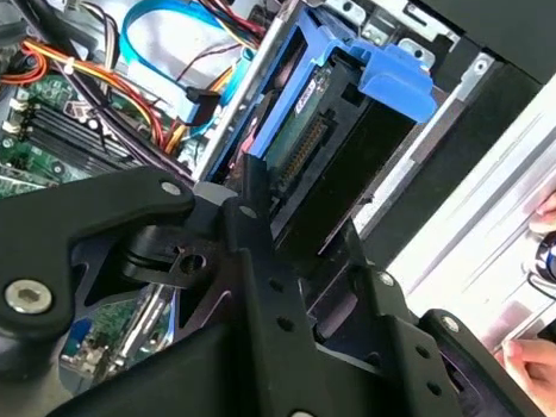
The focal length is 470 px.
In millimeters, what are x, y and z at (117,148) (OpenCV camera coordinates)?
(-126, -47, 365)

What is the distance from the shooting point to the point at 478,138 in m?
0.20

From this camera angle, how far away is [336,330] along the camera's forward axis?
0.412ft

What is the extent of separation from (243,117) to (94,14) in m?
0.16

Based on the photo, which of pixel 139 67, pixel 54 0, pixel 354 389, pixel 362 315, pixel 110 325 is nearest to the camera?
pixel 354 389

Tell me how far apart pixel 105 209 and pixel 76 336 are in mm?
412

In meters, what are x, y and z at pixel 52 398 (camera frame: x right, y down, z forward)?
(-0.032, 0.027, 0.064)

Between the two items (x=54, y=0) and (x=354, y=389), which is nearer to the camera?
(x=354, y=389)

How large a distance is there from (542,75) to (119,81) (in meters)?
0.21

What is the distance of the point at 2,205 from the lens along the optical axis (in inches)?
3.07

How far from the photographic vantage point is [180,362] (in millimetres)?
71

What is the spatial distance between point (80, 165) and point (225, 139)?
19.7 cm

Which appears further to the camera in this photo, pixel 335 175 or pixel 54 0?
pixel 54 0

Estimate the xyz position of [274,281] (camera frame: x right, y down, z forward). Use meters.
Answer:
(-0.001, 0.014, 0.092)

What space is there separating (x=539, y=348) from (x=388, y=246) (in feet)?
1.04

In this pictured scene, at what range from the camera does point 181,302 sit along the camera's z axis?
109 millimetres

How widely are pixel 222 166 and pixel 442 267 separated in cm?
28.5

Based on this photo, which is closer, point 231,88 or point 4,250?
point 4,250

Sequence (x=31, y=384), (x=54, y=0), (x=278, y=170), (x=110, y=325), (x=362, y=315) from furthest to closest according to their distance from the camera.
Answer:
(x=110, y=325), (x=54, y=0), (x=278, y=170), (x=362, y=315), (x=31, y=384)

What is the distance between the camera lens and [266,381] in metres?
0.07

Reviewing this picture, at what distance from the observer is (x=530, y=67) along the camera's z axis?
7.49 inches

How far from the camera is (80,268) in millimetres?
91

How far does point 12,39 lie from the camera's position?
0.30 metres
